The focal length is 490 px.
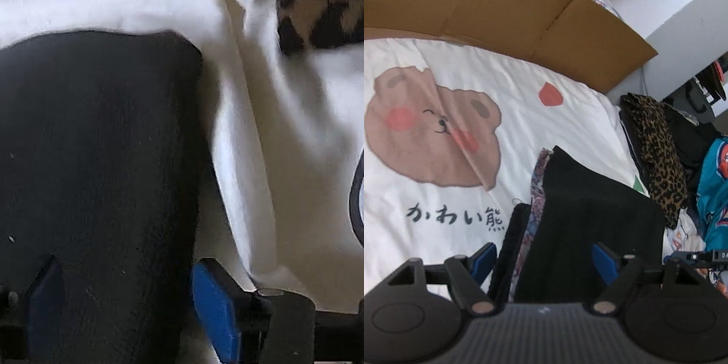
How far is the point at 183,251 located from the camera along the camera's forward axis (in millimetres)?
187

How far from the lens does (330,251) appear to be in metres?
0.166

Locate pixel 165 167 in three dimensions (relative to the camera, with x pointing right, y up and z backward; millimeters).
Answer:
(-6, 6, -189)

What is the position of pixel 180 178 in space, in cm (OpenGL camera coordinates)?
(-0.1, 0.1, -18.7)

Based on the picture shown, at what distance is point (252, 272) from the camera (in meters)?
0.154

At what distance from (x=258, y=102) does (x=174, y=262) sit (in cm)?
6.8

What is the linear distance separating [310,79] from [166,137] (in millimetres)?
60

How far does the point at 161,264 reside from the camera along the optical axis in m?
0.185

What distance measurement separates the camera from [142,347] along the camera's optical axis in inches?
6.95

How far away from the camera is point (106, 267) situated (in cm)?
19.0

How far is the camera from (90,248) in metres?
0.190

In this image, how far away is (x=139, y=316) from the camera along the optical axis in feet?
0.593

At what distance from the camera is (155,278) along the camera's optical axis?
18.4cm

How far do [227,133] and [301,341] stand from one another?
0.346 feet

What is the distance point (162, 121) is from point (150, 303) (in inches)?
2.74

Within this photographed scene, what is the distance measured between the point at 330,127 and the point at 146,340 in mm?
103

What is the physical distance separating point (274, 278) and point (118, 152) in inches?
3.11

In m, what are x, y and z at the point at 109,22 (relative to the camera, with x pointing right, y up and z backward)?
(-0.039, 0.088, -0.263)
